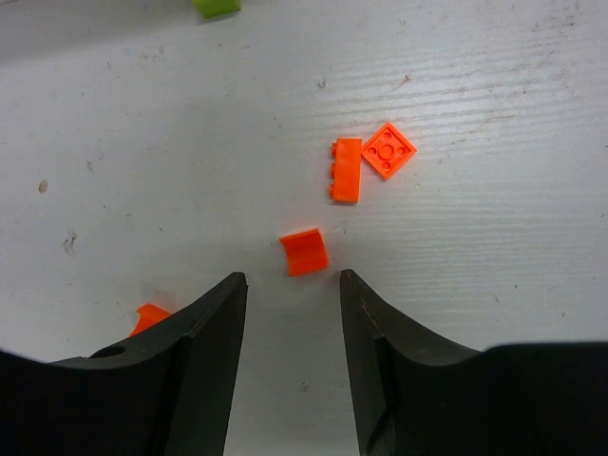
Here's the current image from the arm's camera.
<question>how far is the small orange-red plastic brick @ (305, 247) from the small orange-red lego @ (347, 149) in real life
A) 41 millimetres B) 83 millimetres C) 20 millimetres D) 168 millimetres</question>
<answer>A</answer>
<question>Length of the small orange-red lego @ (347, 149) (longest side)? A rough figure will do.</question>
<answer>24 millimetres</answer>
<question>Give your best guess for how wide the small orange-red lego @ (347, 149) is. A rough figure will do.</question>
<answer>11 millimetres</answer>
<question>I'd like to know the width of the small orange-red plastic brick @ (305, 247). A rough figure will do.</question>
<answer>16 millimetres</answer>
